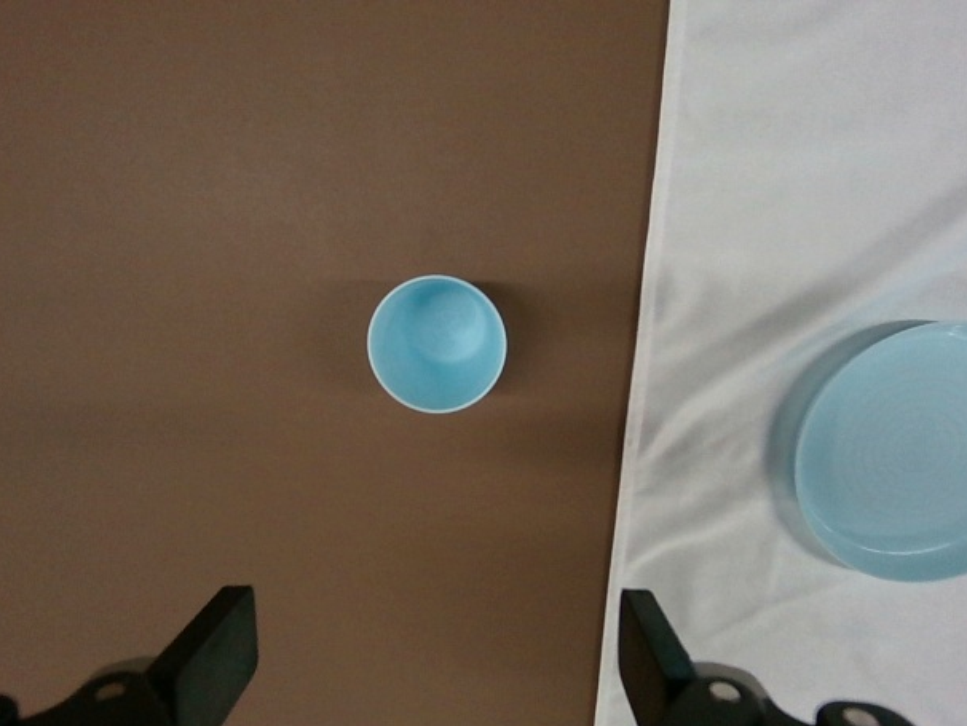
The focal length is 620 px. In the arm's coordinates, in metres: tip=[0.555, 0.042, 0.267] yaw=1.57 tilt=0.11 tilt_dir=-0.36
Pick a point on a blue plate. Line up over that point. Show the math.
Blue plate: at (888, 466)
Going straight down, the gripper lands at: (476, 404)
Error right in the image ≈ 0.286 m
Error up in the image ≈ -0.048 m
Image right, in the arm's axes = (cos(yaw), sin(yaw)) = (cos(1.57), sin(1.57)) = (0.001, 1.000)
Image up, in the arm's axes = (-sin(yaw), cos(yaw)) = (-1.000, 0.001)
Move = error right × image right + error up × image up = 0.286 × (0.001, 1.000) + (-0.048) × (-1.000, 0.001) = (0.048, 0.286) m
Target = tip + move = (0.555, 0.042) + (0.048, 0.286) = (0.603, 0.328) m
Length of the move = √(0.048² + 0.286²) = 0.290 m
Lined up before the move (within 0.02 m)? 0.290 ≥ 0.02, so no
